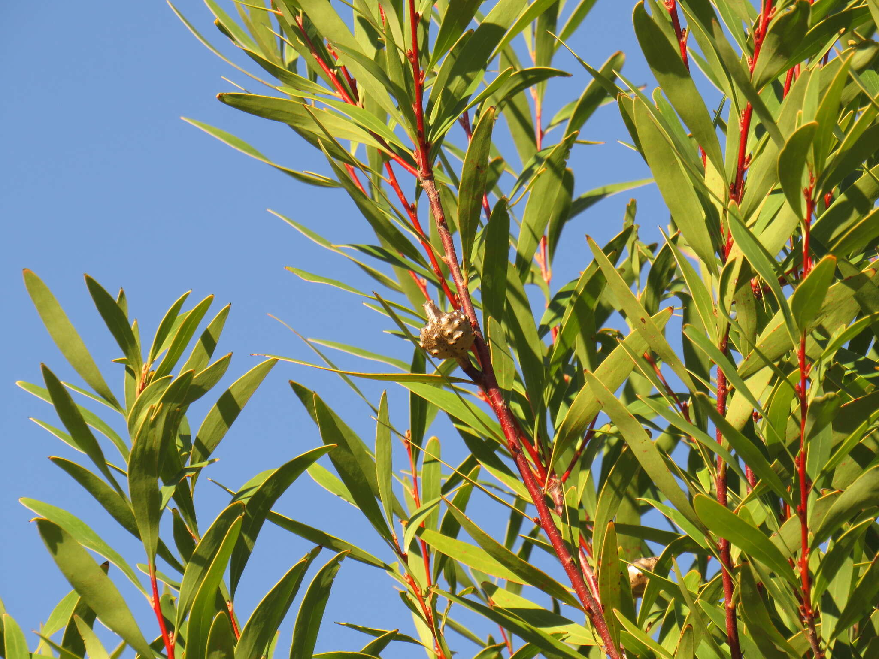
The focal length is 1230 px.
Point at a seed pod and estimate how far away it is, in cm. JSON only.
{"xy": [446, 333], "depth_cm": 51.6}
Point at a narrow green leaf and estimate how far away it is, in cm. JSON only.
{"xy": [643, 448], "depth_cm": 46.5}
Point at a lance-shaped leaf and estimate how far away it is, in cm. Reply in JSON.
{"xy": [675, 187], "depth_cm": 48.2}
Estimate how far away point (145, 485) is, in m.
0.525
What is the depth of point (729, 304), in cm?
49.9
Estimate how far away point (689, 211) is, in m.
0.489
